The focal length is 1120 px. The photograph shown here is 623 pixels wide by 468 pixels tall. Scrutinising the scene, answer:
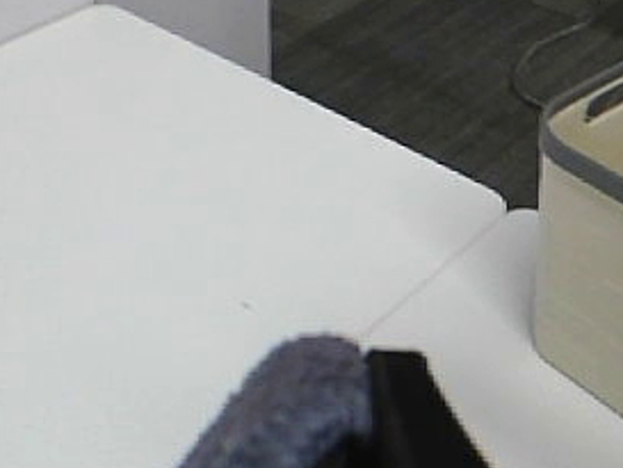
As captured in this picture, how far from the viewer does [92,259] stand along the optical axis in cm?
100.6

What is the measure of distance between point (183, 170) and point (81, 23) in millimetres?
334

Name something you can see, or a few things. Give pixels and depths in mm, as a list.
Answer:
- towel (286,425): 99 mm

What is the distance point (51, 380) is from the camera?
0.90m

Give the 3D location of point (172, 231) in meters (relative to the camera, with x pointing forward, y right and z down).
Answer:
(1.038, -0.127, -0.003)

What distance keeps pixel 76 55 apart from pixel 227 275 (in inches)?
16.86

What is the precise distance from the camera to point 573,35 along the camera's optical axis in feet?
9.32

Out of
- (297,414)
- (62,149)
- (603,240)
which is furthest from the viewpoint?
(62,149)

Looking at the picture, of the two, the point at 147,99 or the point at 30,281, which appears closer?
the point at 30,281

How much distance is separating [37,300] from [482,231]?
40.0 cm

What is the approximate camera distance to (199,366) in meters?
0.91

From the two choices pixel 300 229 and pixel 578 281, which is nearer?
pixel 578 281

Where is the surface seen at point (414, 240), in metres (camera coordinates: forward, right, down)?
(1.028, 0.094, 0.006)

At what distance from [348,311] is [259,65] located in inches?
37.79

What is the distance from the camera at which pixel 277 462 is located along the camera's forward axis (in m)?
0.09

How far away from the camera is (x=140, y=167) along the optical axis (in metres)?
1.12

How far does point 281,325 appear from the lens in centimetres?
94.3

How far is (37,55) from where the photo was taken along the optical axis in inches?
50.61
